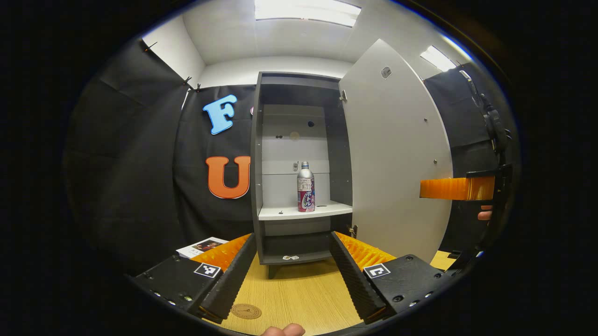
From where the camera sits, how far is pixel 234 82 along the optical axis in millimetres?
987

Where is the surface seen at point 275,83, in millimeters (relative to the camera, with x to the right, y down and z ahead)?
(-88, -385, 497)

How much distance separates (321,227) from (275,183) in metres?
0.34

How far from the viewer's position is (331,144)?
2.314 ft

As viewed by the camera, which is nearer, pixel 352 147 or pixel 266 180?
pixel 352 147

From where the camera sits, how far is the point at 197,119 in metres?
0.82

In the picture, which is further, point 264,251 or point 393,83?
point 264,251

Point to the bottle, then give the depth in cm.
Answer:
[306,193], 48.4 cm

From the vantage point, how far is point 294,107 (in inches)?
29.93

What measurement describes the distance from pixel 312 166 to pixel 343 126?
0.27 meters

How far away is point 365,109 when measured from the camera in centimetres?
38.5

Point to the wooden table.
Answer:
[299,294]

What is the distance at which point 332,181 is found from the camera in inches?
27.81

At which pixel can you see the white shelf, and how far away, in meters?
(303,212), 0.480 meters

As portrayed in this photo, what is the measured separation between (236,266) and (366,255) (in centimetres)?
10.4

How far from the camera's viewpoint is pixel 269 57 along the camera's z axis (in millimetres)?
1167

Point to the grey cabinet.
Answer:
(299, 168)

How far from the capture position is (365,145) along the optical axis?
1.350 ft

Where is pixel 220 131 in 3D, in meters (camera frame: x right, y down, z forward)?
(-0.506, -0.283, 0.856)

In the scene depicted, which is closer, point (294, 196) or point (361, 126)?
point (361, 126)

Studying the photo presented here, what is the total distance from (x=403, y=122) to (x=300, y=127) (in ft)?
1.84

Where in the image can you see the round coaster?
(246,311)
